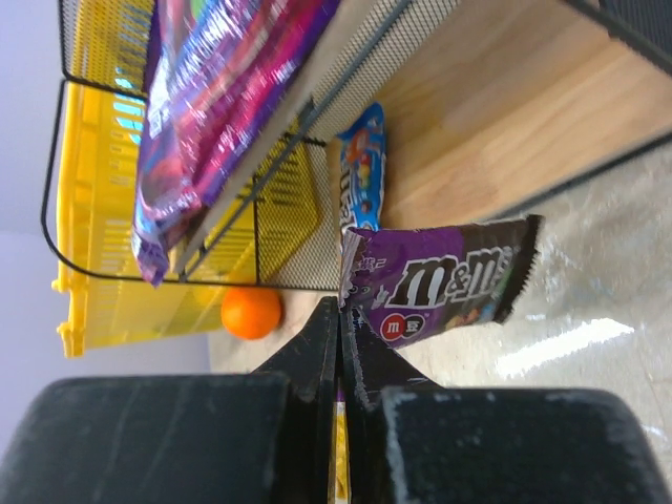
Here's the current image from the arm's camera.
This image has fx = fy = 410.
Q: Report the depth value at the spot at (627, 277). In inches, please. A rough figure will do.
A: About 8in
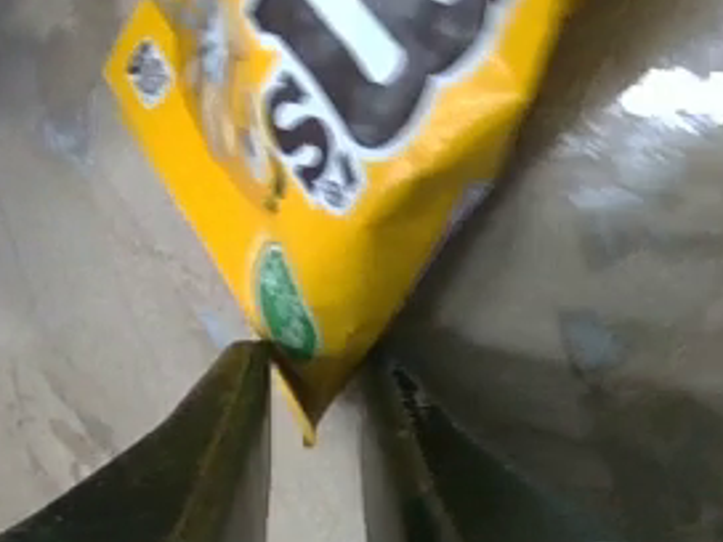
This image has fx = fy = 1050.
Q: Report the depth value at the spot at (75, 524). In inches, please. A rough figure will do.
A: About 3in
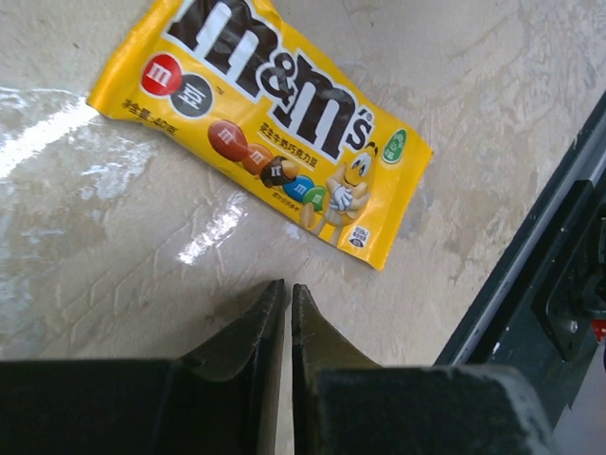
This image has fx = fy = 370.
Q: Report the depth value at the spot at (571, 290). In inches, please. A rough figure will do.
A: About 11in
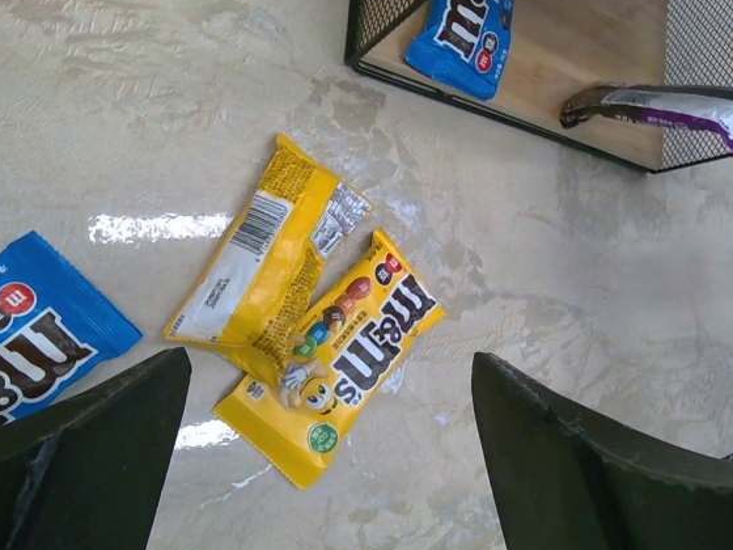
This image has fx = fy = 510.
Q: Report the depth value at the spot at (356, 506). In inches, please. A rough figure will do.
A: About 11in
